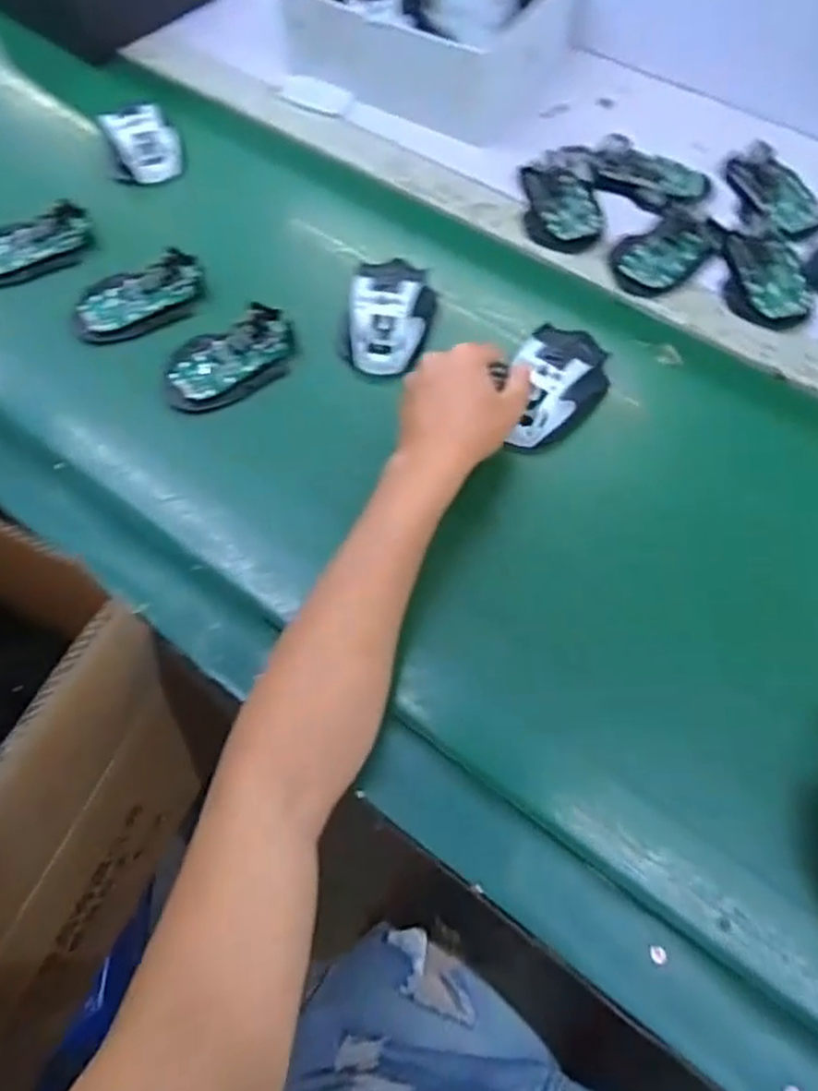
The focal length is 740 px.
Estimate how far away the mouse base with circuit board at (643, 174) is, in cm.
68.3
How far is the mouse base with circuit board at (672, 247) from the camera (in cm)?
64.8
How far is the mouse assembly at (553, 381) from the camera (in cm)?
57.3
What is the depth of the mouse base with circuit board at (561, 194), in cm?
68.1
